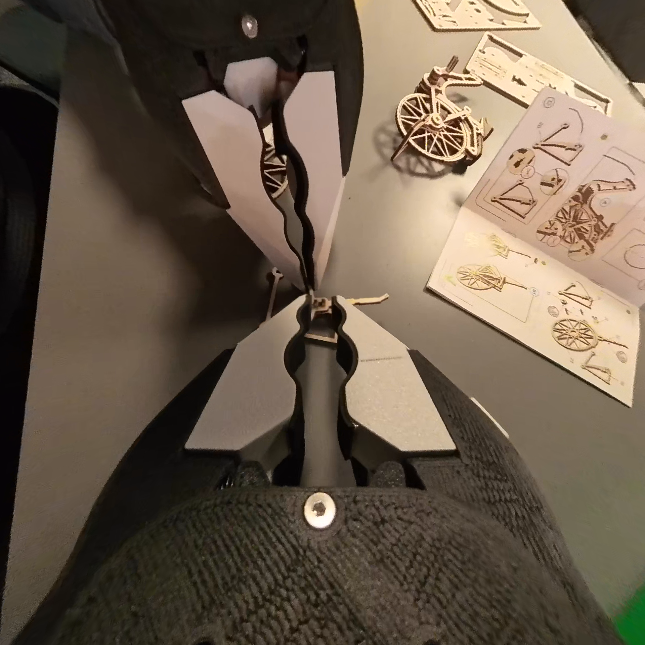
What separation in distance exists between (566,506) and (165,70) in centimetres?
28.8

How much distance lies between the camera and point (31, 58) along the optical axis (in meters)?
0.282

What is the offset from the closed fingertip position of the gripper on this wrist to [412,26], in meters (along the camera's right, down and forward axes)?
(0.098, -0.307, 0.140)

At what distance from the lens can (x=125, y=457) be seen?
0.207 ft

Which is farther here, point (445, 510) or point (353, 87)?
point (353, 87)

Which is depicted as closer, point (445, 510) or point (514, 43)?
point (445, 510)

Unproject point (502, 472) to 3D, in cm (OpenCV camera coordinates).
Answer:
(4.0, 3.3, 6.0)

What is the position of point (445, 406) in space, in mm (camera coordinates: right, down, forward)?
(34, 23, 75)

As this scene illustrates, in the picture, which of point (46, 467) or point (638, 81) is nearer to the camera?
point (46, 467)

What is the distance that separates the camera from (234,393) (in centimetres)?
7.9

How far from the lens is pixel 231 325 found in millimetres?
158

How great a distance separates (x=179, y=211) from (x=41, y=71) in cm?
29.1

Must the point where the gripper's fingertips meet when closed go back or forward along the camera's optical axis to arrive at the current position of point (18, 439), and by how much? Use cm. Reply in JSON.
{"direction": "forward", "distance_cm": 4.7}

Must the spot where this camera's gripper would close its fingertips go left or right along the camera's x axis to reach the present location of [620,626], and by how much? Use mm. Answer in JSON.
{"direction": "right", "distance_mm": 154}

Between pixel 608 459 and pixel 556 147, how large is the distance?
0.703ft

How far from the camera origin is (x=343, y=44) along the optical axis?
0.110 meters

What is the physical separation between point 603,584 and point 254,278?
0.261 meters

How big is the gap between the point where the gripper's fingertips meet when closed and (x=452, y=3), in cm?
42.8

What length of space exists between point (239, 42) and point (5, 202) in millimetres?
243

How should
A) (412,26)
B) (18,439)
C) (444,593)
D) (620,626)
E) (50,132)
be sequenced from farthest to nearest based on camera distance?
(412,26), (50,132), (18,439), (620,626), (444,593)

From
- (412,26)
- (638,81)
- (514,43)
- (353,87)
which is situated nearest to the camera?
(353,87)

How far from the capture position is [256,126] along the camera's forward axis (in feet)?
0.374

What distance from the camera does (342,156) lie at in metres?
0.130

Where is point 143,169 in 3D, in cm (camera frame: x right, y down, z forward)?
(-11.9, -10.2, 18.1)

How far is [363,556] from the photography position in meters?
0.044

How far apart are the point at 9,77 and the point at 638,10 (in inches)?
60.45

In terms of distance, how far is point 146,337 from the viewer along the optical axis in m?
0.148
